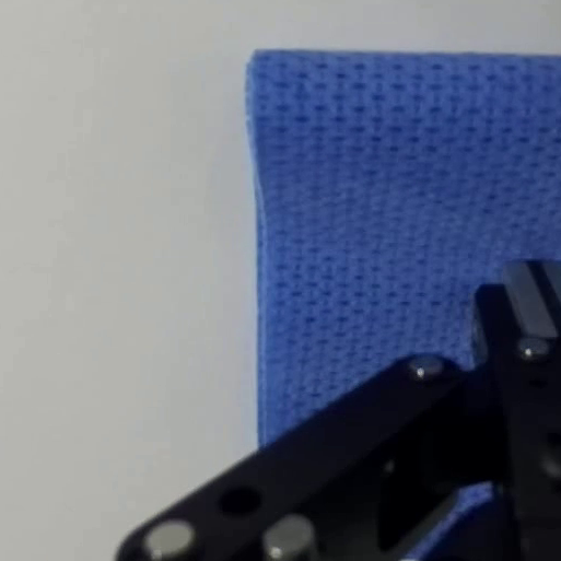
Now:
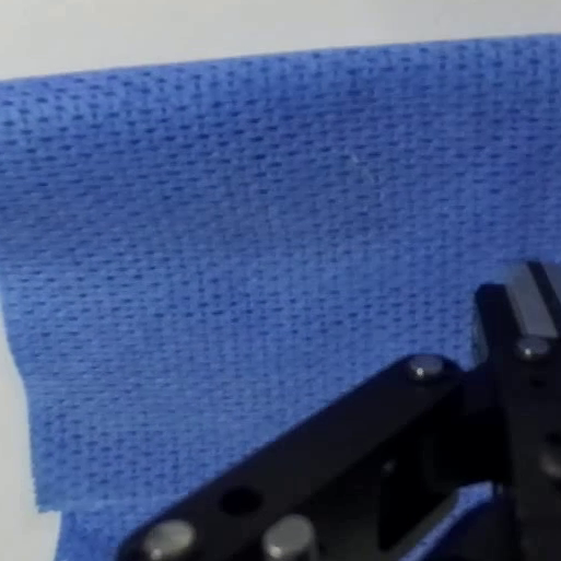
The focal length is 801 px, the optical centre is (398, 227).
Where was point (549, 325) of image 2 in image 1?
on the gripper
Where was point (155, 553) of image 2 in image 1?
on the gripper
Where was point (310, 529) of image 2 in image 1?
on the gripper
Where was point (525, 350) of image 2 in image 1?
on the gripper
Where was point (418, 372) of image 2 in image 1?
on the gripper
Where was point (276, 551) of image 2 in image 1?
on the gripper
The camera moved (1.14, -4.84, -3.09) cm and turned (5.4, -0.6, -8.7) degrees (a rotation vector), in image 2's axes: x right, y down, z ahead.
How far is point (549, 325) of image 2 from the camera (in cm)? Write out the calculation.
Same point in image 1: it moves with the camera, so can't triangulate
Estimated depth ≈ 14.1 cm
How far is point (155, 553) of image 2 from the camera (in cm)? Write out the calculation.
Same point in image 1: it moves with the camera, so can't triangulate
Estimated depth ≈ 8.2 cm
